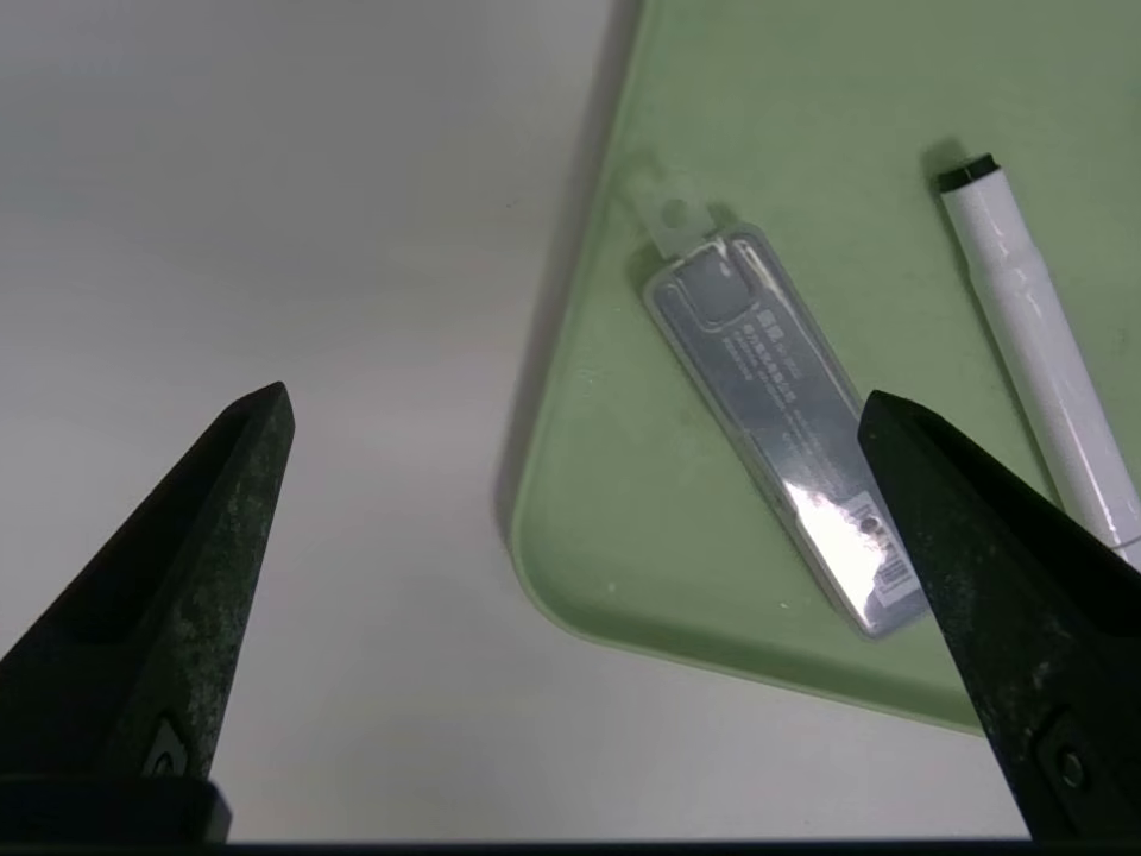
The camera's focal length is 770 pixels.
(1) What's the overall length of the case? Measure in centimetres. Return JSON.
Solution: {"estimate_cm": 13.1}
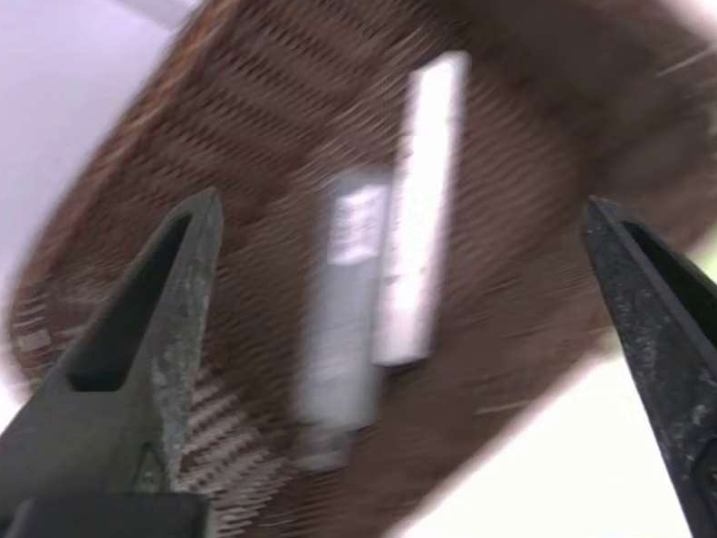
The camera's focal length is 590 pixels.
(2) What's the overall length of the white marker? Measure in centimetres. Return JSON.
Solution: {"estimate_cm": 15.5}
